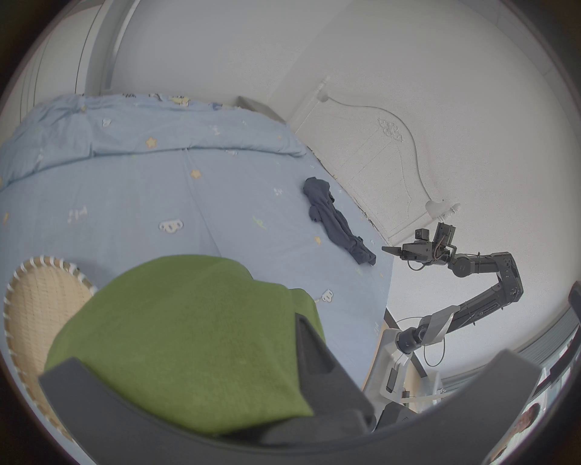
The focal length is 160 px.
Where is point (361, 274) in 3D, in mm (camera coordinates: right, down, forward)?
(298, 173, 616)

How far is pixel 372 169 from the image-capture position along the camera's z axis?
101.7 centimetres

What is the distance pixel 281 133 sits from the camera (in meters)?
0.816

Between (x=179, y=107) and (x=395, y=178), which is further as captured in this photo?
(x=395, y=178)

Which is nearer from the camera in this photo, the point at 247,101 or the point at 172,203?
the point at 172,203

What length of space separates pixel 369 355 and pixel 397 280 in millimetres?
976

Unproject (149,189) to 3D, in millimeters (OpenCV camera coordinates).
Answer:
(-340, -104, 290)

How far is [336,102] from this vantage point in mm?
1000

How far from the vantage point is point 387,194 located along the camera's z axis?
3.302ft

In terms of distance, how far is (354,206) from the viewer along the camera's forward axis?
105.6 centimetres

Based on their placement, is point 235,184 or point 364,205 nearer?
point 235,184

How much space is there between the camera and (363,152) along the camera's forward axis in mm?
1018

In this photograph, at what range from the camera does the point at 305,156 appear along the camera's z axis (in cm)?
106.3

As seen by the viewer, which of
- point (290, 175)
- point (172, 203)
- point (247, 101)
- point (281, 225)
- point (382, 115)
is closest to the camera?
point (172, 203)

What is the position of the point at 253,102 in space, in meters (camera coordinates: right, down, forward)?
(-0.365, -1.283, 1.244)

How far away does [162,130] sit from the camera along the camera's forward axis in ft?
1.167

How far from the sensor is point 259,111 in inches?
44.47

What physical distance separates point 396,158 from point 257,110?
45.66 inches

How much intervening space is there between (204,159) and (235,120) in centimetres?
32.0

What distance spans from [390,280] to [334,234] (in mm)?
467

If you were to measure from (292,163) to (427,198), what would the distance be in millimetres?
930

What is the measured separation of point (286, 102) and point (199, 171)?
147.9 centimetres

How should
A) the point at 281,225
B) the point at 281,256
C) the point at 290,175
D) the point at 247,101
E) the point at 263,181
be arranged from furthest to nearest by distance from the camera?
the point at 247,101 > the point at 290,175 > the point at 263,181 > the point at 281,225 > the point at 281,256
